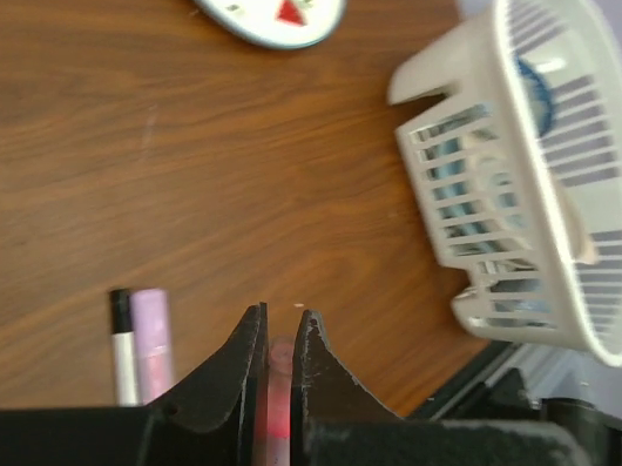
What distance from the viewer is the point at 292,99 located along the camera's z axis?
0.443 metres

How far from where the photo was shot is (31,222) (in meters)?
0.293

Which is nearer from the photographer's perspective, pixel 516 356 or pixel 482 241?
pixel 482 241

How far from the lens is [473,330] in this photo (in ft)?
1.759

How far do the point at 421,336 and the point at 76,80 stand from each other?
0.411 m

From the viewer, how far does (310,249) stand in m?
0.430

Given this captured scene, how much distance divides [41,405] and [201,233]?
0.521ft

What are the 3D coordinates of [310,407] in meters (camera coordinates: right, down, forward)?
(0.000, 0.028, 0.072)

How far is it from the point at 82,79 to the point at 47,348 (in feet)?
0.613

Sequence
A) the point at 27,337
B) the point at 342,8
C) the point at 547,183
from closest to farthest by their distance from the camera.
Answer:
the point at 27,337
the point at 547,183
the point at 342,8

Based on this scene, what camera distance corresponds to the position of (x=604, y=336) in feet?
1.636

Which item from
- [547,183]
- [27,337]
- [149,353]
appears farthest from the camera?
[547,183]

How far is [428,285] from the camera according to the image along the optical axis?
0.529 metres

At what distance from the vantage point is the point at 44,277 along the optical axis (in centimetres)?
29.2

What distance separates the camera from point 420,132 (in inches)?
19.51

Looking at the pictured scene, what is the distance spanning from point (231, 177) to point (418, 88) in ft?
0.748

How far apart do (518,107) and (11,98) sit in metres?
0.382

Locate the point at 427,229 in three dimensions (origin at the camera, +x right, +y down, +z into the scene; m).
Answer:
(0.138, -0.004, 0.541)

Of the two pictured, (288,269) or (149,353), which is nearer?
(149,353)

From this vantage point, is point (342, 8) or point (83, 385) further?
point (342, 8)

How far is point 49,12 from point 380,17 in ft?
1.193

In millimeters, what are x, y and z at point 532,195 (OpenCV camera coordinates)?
(195, -33, 402)

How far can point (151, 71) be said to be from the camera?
35.8 centimetres
